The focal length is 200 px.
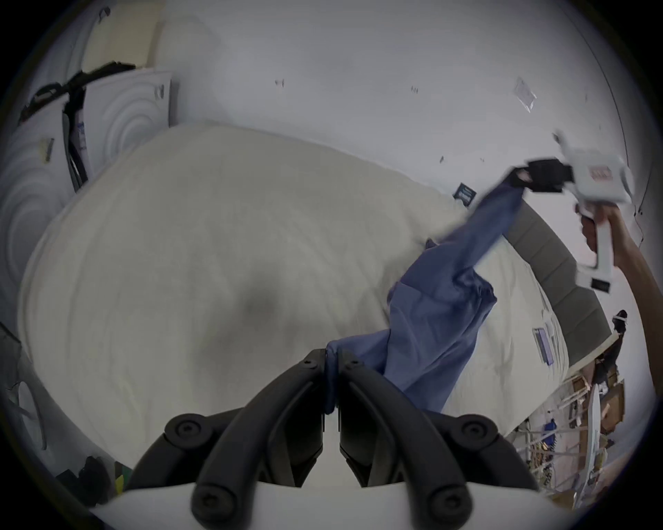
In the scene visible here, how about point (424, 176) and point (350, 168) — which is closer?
point (350, 168)

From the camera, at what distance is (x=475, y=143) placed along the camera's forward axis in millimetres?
811

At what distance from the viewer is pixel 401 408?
5.3 cm

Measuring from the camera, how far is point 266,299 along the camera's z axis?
0.26 m

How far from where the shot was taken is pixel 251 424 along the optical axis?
0.147 feet

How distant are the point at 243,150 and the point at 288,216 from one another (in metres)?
0.41

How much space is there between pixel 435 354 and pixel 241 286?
31.4 centimetres

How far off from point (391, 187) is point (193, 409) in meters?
0.83

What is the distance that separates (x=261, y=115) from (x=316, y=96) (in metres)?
0.30

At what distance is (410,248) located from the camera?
0.45 m

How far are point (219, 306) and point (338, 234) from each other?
26.1 centimetres

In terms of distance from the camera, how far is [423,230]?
21.32 inches

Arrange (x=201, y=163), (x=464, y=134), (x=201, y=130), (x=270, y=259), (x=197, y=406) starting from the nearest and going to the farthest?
(x=197, y=406), (x=270, y=259), (x=201, y=163), (x=201, y=130), (x=464, y=134)

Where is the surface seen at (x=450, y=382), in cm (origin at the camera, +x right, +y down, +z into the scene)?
(19.5, 19.1, 24.6)

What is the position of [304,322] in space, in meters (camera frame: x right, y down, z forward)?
(-0.037, 0.077, 0.259)

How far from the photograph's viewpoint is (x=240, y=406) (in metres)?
0.17

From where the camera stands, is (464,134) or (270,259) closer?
(270,259)

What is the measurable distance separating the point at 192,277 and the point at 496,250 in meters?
1.08

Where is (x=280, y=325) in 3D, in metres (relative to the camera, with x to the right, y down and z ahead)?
(-0.067, 0.079, 0.246)

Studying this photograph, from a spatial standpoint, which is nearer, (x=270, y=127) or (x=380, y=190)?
(x=380, y=190)

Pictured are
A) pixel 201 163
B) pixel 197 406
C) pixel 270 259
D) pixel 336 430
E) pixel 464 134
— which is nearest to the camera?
pixel 197 406

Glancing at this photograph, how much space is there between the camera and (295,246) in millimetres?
339

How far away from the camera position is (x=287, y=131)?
2.859 ft
